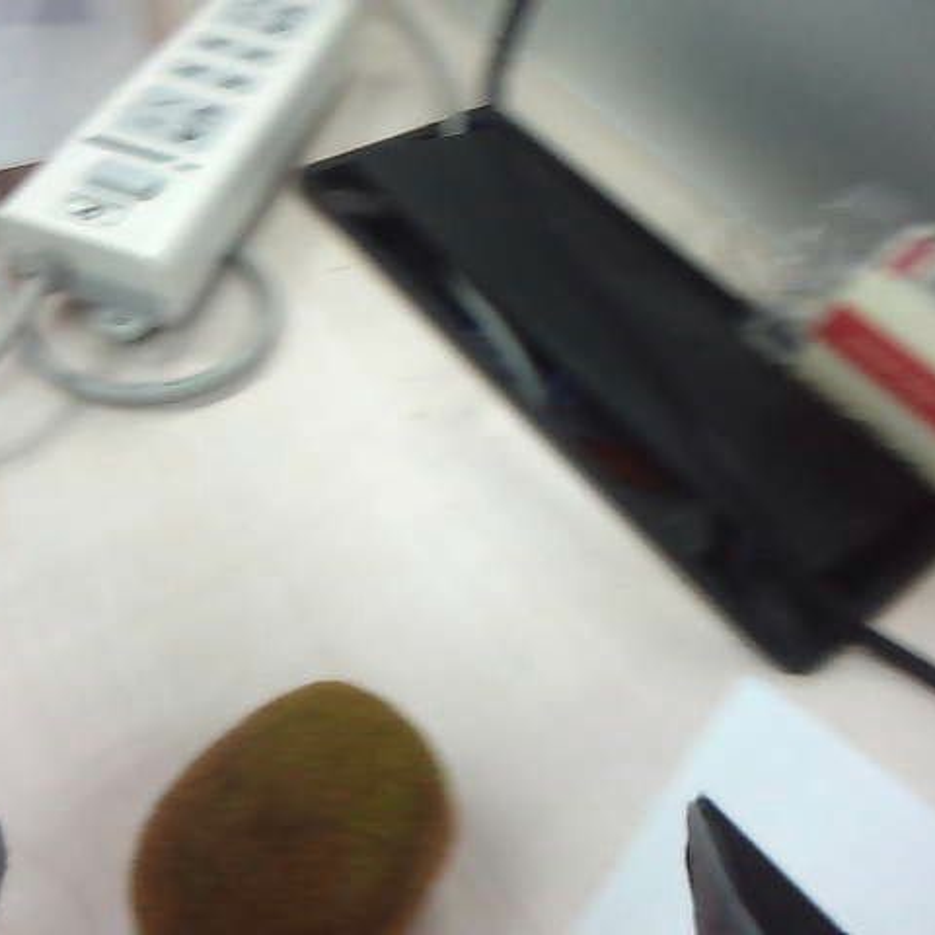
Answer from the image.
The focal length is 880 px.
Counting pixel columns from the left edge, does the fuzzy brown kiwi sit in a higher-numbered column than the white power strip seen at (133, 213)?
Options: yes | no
yes
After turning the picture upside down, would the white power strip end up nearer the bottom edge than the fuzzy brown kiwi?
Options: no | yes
yes
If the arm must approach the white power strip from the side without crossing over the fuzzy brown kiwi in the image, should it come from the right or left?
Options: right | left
left
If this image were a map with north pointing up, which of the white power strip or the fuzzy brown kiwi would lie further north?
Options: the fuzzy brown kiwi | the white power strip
the white power strip
